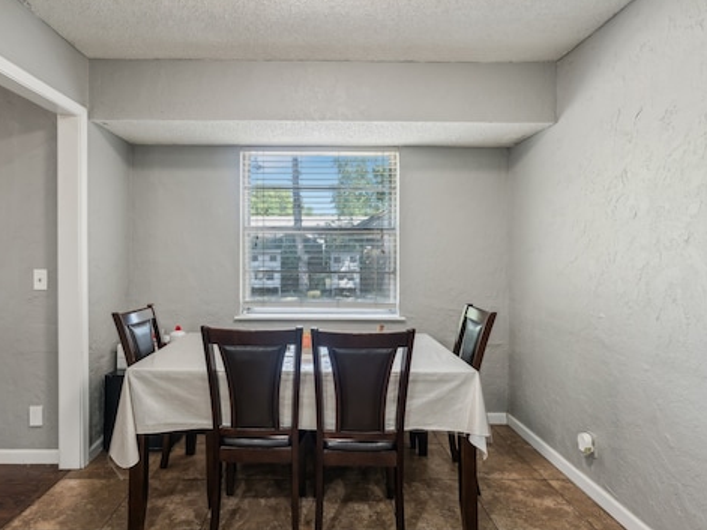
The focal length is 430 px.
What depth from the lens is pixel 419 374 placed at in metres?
1.97

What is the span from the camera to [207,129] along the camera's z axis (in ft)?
9.33

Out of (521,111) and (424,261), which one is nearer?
(521,111)

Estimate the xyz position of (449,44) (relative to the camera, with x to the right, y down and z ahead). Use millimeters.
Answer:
(559, -1303, 2509)

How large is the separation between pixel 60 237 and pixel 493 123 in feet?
9.21

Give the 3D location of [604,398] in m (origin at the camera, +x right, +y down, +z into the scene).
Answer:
(1.29, 0.69, 2.31)

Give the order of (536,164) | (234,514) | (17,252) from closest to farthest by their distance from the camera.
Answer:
(234,514), (17,252), (536,164)

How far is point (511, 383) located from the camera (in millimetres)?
3396

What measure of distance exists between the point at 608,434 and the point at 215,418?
6.40 ft

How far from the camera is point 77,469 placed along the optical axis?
2.51 m

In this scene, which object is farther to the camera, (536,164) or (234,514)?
(536,164)

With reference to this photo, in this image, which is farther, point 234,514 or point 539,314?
point 539,314

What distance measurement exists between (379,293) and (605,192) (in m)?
1.73

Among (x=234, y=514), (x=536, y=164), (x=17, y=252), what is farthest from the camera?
(x=536, y=164)

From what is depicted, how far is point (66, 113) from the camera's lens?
2.44 m

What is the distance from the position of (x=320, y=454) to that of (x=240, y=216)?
2.02 metres

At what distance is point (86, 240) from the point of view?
8.27 ft

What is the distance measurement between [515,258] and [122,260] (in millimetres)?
2954

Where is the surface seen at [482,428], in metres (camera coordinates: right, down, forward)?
(0.56, 0.72, 1.94)

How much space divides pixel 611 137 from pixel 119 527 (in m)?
3.08

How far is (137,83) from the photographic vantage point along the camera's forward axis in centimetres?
263

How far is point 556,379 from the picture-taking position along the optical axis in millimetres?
2756

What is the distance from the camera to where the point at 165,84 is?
2.64 metres
